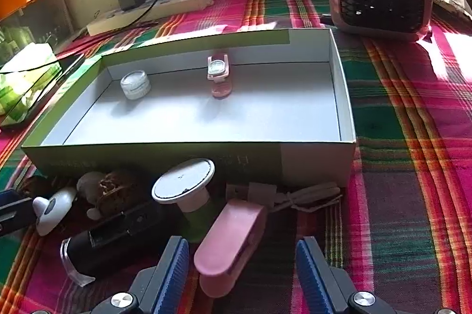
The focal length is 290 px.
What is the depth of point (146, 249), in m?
0.142
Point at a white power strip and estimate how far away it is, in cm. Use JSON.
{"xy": [193, 0], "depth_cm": 42.1}
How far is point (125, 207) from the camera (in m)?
0.153
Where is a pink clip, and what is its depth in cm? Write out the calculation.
Pixel: (235, 236)
Edge pixels: (207, 233), (249, 259)
Size in pixels = sqrt((249 - 207)^2 + (259 - 233)^2) = 49 px
True size ≈ 2.3 cm
Distance = focal length * true size / size in pixels = 290 * 2.3 / 49 = 13.6 cm
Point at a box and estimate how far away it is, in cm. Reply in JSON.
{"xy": [284, 128], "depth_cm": 19.8}
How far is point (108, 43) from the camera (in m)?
0.421
